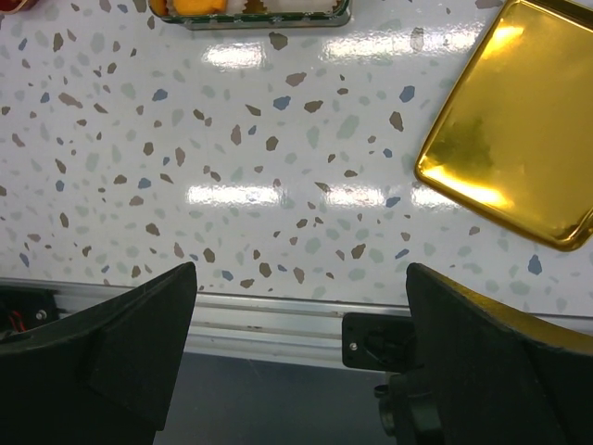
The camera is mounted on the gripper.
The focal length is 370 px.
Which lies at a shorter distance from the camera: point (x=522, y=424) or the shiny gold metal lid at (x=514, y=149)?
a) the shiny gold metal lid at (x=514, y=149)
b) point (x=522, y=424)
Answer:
b)
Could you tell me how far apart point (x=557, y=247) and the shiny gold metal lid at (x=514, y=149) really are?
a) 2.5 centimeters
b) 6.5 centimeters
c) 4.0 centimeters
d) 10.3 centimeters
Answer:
d)
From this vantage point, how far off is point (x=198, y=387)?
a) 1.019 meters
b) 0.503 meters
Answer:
b)
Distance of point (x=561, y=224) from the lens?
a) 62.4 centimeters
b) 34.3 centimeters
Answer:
b)
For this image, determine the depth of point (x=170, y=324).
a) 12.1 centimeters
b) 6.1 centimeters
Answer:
a)
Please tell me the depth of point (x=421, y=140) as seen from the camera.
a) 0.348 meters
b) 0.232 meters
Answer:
a)
